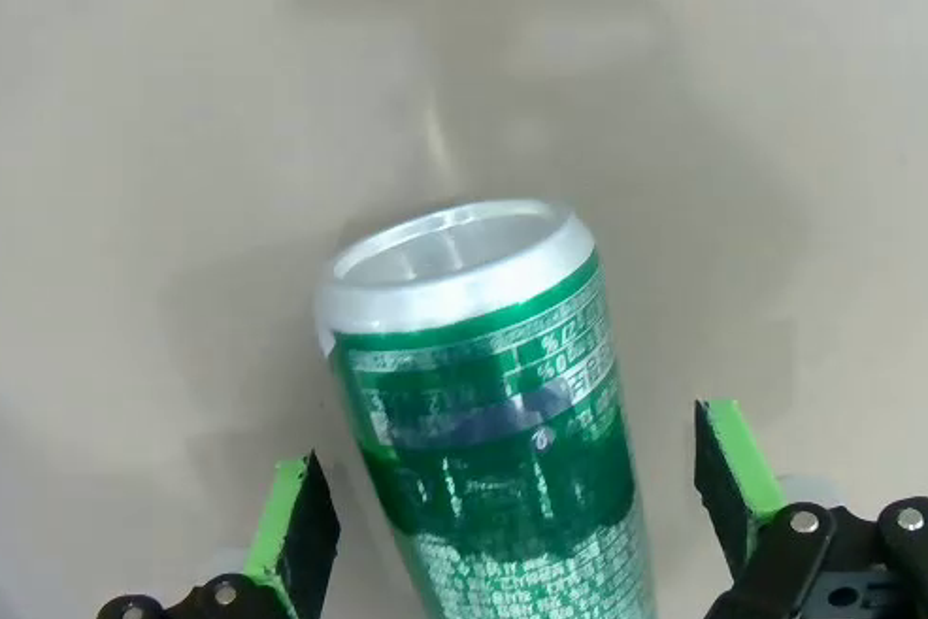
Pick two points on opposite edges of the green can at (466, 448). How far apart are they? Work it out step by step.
True size ≈ 4.8 cm
Edge pixels: (365, 465), (625, 422)
Apparent size = √((625 − 365)² + (465 − 422)²) = 264 px
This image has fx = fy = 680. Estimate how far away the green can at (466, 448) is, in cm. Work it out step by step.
Distance from the camera = focal length × true size ÷ apparent size = 680 × 4.8 ÷ 264 = 12.4 cm
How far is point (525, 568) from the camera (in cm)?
11.0
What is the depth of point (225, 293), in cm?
15.1
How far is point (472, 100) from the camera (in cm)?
14.7
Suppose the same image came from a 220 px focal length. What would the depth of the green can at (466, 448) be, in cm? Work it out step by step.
Distance from the camera = focal length × true size ÷ apparent size = 220 × 4.8 ÷ 264 = 4.0 cm
